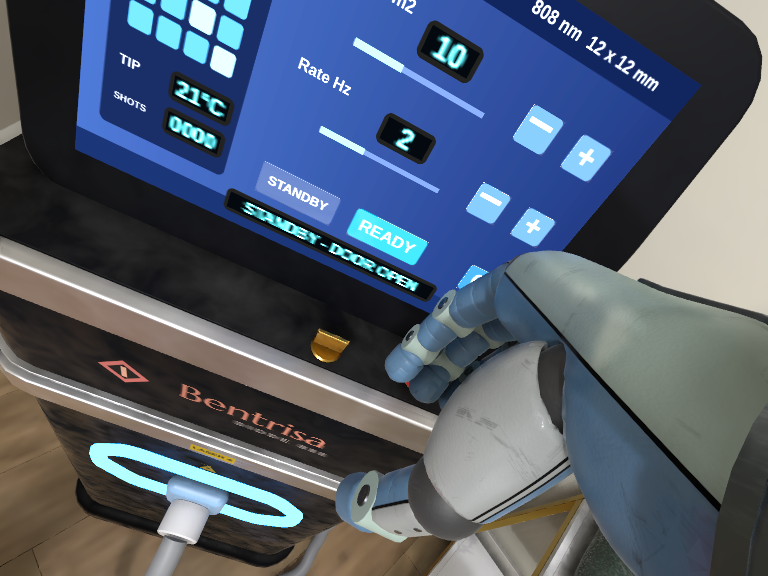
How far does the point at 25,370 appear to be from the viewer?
360 millimetres

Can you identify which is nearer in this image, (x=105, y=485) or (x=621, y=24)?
(x=621, y=24)

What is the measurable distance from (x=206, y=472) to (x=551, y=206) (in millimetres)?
493

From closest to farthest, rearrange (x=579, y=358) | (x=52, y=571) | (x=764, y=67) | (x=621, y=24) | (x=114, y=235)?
(x=579, y=358) < (x=621, y=24) < (x=114, y=235) < (x=764, y=67) < (x=52, y=571)

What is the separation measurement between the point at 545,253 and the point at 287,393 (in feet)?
0.785

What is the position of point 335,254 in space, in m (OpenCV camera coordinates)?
(-0.036, -0.025, 0.295)

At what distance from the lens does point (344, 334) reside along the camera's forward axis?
1.018 feet

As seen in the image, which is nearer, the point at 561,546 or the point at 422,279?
the point at 422,279

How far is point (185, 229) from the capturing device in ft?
0.965

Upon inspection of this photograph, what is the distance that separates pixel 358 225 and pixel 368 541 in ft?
3.724

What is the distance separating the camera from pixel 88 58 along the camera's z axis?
9.38 inches

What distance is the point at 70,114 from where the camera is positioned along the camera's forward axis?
0.257 m

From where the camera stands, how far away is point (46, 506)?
897mm

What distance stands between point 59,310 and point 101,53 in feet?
0.550

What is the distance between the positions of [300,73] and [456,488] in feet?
0.770

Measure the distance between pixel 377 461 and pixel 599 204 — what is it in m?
0.280

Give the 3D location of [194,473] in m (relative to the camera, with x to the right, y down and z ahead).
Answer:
(-0.233, 0.228, 0.494)

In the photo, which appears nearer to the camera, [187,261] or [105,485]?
[187,261]

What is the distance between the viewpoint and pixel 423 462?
0.093 m

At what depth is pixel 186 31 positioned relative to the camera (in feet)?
0.746

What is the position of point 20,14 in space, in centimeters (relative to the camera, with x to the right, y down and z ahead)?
(-20.8, -15.6, 22.9)

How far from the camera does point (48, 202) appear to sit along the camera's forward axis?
27.2cm

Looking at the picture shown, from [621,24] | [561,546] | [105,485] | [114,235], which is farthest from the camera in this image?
[561,546]
